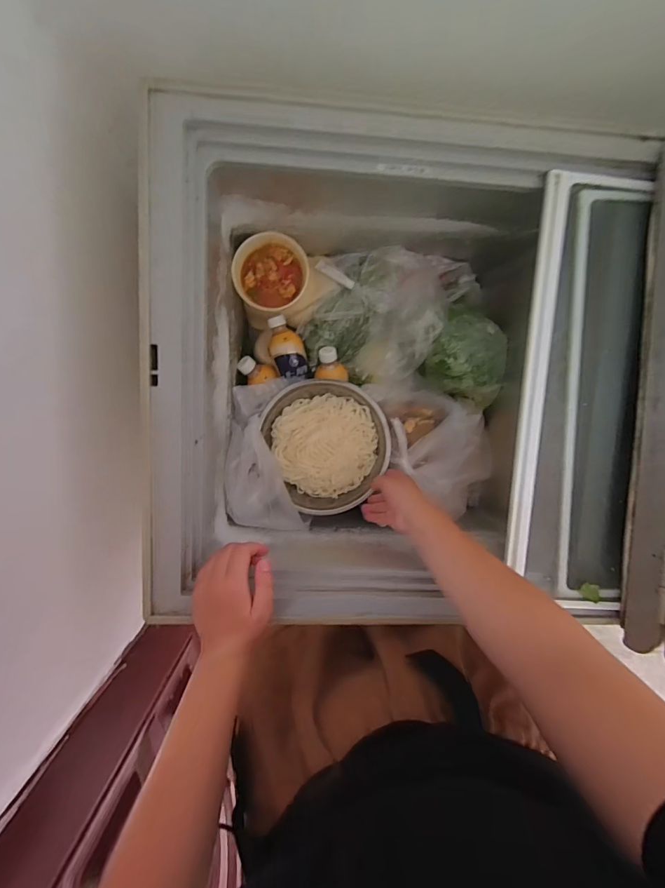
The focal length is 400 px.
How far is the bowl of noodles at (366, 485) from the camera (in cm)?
68.6
